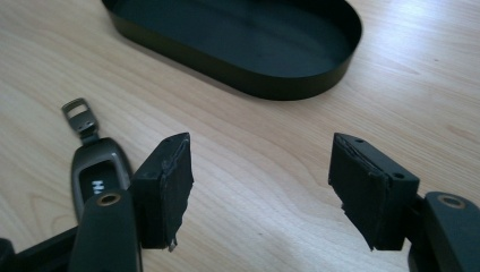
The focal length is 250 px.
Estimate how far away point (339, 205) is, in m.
0.175
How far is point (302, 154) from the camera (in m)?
0.196
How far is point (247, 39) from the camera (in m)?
0.269
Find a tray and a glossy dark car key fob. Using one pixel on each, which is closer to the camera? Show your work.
Tray: pixel (274, 48), depth ≈ 26.0 cm
Glossy dark car key fob: pixel (101, 166), depth ≈ 17.6 cm
Comparison: 17.6 < 26.0
Answer: glossy dark car key fob
